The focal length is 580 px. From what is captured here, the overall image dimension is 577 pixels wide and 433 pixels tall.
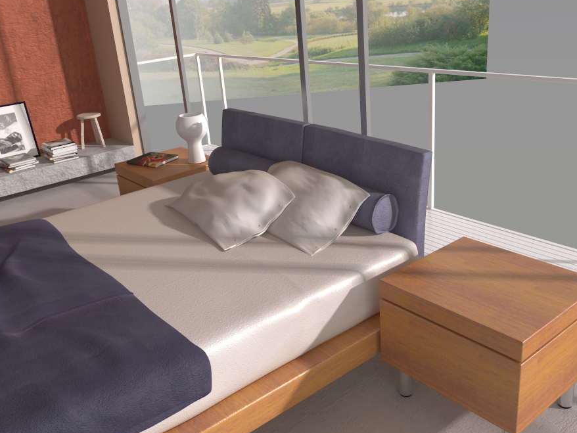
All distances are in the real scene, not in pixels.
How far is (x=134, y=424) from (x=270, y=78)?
21432 mm

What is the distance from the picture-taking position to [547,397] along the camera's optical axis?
82.9 inches

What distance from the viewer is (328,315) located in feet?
7.68

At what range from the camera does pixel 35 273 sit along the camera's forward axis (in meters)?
2.58

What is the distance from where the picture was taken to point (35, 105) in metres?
5.86

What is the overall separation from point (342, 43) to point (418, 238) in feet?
66.6

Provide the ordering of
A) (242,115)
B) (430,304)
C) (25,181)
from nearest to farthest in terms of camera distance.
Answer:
(430,304) → (242,115) → (25,181)

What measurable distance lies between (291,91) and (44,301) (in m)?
21.0

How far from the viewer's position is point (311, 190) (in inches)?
112

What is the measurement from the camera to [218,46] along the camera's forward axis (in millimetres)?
21987

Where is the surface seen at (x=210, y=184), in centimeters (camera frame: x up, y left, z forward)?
(17, 42, 312)

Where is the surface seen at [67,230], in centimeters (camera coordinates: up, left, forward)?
(-8, 118, 310)

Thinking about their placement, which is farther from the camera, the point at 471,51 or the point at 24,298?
the point at 471,51

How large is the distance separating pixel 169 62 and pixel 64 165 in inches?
694

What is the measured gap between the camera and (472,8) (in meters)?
21.4

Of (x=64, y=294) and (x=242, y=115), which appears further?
(x=242, y=115)

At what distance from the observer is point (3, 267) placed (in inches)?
102

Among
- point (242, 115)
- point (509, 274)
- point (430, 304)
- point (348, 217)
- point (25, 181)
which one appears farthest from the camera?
point (25, 181)

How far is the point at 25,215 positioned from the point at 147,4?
18390 millimetres

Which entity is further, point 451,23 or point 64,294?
point 451,23

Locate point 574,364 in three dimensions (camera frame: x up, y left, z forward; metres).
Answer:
(-0.56, -1.08, 2.20)

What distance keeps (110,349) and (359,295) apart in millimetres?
1017

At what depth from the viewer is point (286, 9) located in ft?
70.4
